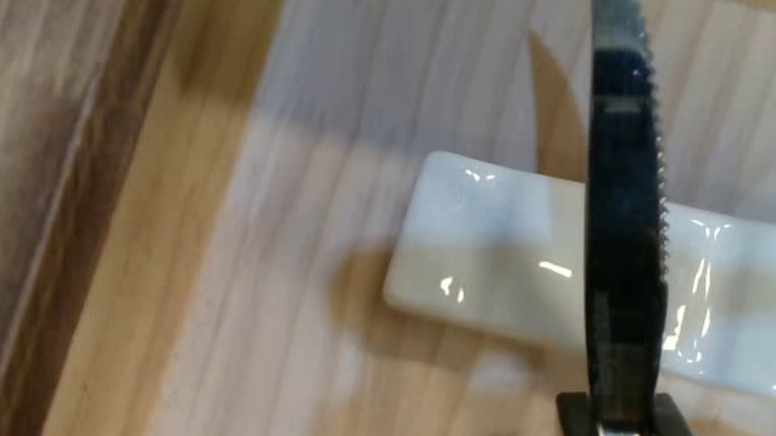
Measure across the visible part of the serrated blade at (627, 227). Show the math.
Physical size ~ 1.4 cm
Opposite edges: (587, 227), (661, 227)
Size in pixels = 661 - 587 = 74 px
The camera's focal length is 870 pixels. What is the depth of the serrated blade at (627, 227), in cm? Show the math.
Distance = focal length * physical size / size in pixels = 870 * 1.4 / 74 = 16.5 cm
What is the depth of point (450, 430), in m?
0.242
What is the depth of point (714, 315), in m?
0.216
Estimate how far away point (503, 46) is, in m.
0.245
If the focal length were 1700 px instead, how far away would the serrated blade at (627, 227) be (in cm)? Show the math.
Distance = focal length * physical size / size in pixels = 1700 * 1.4 / 74 = 32.2 cm
